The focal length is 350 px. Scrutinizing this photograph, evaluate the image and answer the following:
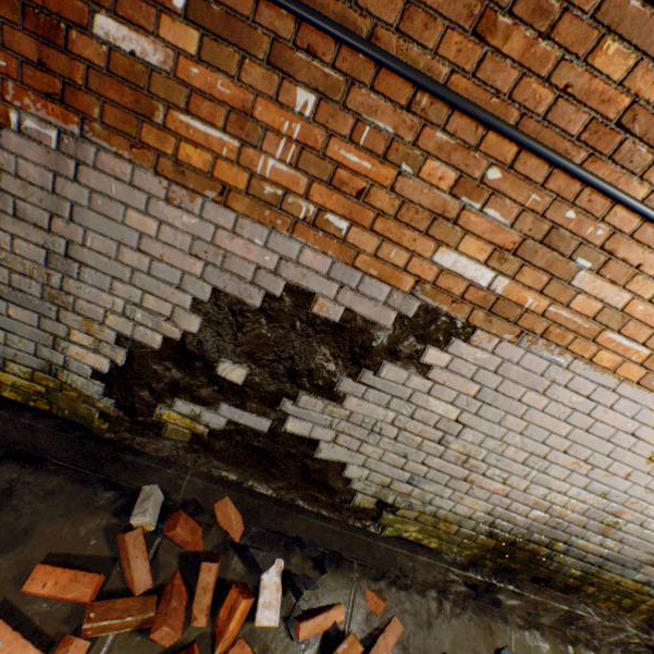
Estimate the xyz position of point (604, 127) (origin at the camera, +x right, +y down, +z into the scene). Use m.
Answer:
(1.04, -0.74, 1.28)

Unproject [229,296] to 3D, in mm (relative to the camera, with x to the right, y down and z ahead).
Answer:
(-483, -149, 1737)

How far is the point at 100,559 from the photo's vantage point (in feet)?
6.31

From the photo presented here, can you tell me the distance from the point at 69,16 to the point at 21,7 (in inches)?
6.8

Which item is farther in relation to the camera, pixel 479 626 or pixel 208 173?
pixel 479 626

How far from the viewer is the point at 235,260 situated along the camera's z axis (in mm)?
1662

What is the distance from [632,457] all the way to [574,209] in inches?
63.2

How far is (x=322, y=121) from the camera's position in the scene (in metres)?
1.38

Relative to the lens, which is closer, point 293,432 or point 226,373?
point 226,373

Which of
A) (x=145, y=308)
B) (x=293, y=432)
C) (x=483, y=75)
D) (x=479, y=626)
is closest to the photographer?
(x=483, y=75)

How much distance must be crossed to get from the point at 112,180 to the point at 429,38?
1378 millimetres

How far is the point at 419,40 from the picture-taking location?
1.22 metres

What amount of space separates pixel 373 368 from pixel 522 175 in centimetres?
110

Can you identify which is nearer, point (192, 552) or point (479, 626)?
point (192, 552)

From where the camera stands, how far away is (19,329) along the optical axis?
189 cm

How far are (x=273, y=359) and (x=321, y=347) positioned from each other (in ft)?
0.89

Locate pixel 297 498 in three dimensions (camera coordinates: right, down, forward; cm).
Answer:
(-19, 114, 230)

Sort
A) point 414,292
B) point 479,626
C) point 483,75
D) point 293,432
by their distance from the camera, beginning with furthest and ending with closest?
point 479,626 → point 293,432 → point 414,292 → point 483,75

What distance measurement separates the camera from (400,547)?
2.33 m

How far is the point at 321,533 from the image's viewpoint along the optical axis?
7.49ft

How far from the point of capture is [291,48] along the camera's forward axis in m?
1.28

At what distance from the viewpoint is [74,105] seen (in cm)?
143

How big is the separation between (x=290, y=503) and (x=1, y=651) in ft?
4.66
